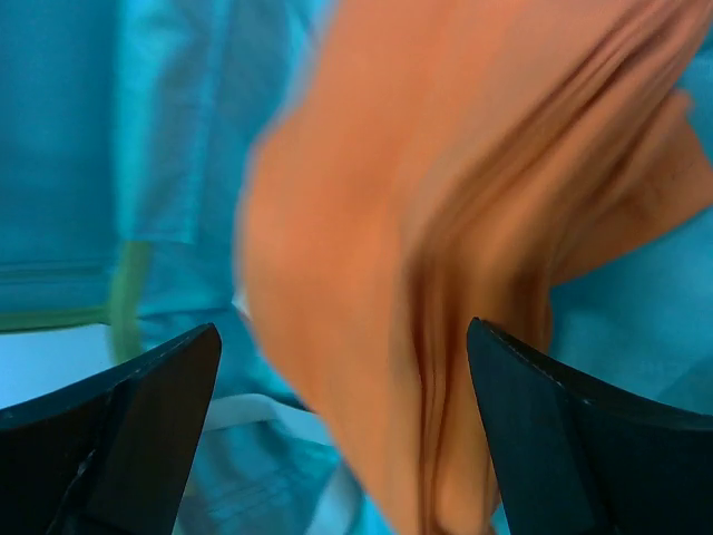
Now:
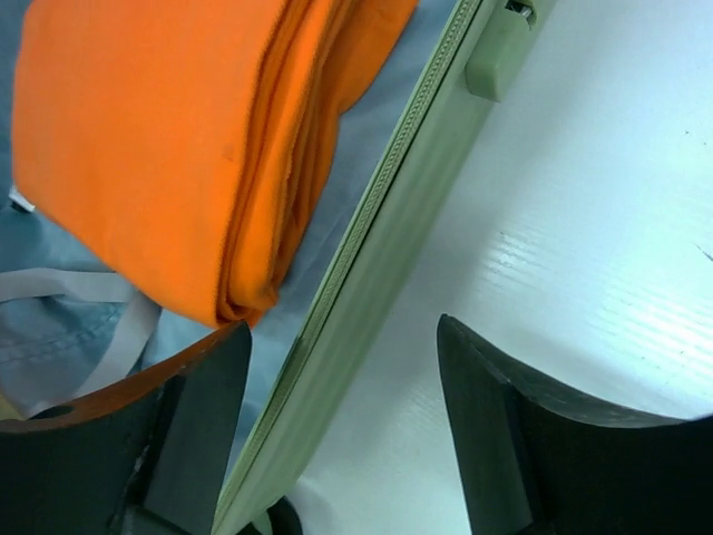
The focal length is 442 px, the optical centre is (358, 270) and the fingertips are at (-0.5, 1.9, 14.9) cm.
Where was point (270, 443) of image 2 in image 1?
out of view
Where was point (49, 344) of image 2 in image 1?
[264, 491]
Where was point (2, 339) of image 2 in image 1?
[227, 482]
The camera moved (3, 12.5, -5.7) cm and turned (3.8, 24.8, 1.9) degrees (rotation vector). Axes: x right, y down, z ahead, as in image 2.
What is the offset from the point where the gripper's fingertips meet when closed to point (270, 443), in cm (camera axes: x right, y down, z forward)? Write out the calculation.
Match in image 1: out of view, so can't triangulate
Depth ~ 17.0 cm
Right of the camera = (x - centre x) * depth / focal length = (270 - 358) * 17.0 / 442 = -3.4 cm
Down from the camera = (y - centre y) * depth / focal length = (443 - 270) * 17.0 / 442 = 6.7 cm
Offset = (right, down, depth) - fingertips = (-3.4, 6.7, 17.0) - (-0.5, 1.9, 14.9) = (-2.9, 4.8, 2.1) cm
Between the fingers? no
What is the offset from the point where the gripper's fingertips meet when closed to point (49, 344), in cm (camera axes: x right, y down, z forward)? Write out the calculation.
Match in image 1: (264, 491)
Lens distortion: small
With the camera's turn undone = (264, 491) rotated by (-3.8, -24.8, -1.9) degrees = (28, 592)
Parallax in y = 592 - 344 = 248 px
Pixels from centre = 592 - 270 = 322 px
Depth = (focal length * move down - pixels from centre * move ahead) / parallax = (442 * 12.5 - 322 * (-5.7)) / 248 = (5525 - (-1835.4)) / 248 = 7360.4 / 248 = 29.7 cm
Right of the camera ~ -21.1 cm
Down from the camera ~ 5.1 cm
Offset = (right, down, depth) - fingertips = (-21.1, 5.1, 29.7) - (-0.5, 1.9, 14.9) = (-20.6, 3.2, 14.8) cm
Between the fingers? no
